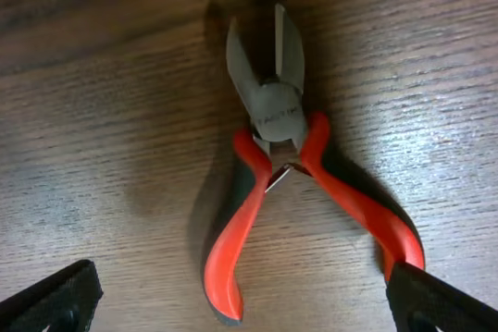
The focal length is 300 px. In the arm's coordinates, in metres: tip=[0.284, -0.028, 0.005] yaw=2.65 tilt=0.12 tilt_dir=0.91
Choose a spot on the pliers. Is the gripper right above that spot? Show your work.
Pliers: at (270, 96)
Where the gripper would land: (239, 265)
Offset right in the image ≈ 0.006 m
Offset up in the image ≈ 0.056 m
Image right, in the arm's axes = (cos(yaw), sin(yaw)) = (cos(2.65), sin(2.65)) = (-0.882, 0.472)
Image up, in the arm's axes = (-sin(yaw), cos(yaw)) = (-0.472, -0.882)
Move = offset right · image right + offset up · image up = 0.006 · (-0.882, 0.472) + 0.056 · (-0.472, -0.882) = (-0.032, -0.047) m
Target = tip + move = (0.284, -0.028) + (-0.032, -0.047) = (0.252, -0.075) m
Distance to move = √((-0.032)² + (-0.047)²) = 0.057 m
Lined up (within 0.02 m)? 0.057 ≥ 0.02, so no
